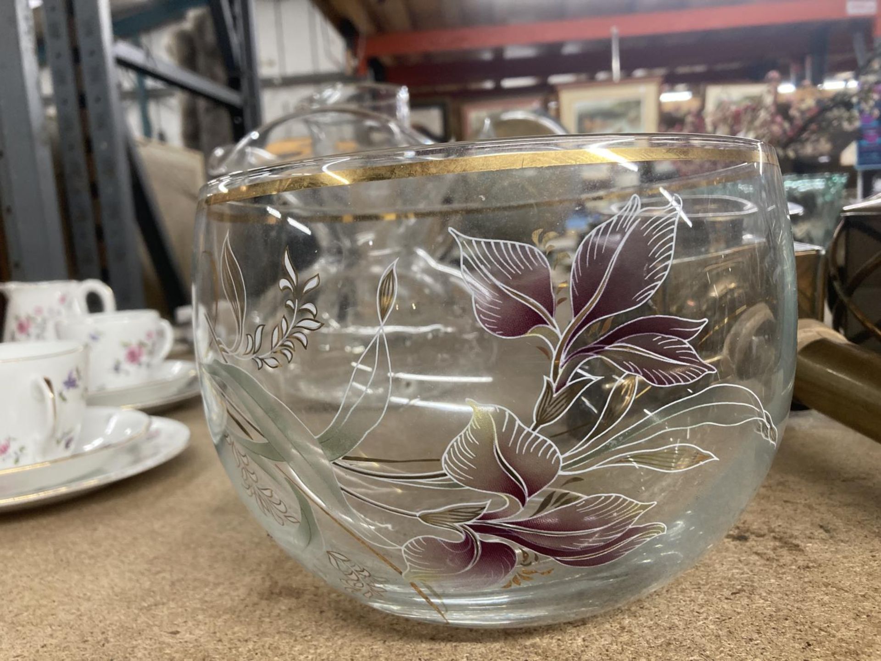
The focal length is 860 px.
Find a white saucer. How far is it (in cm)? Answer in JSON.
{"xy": [154, 389], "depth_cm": 67.3}
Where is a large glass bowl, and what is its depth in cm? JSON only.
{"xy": [498, 364], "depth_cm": 32.0}
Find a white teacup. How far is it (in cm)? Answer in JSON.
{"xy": [120, 344], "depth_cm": 68.8}
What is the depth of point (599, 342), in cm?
28.7
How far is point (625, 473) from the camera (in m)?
0.297
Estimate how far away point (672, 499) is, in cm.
30.2
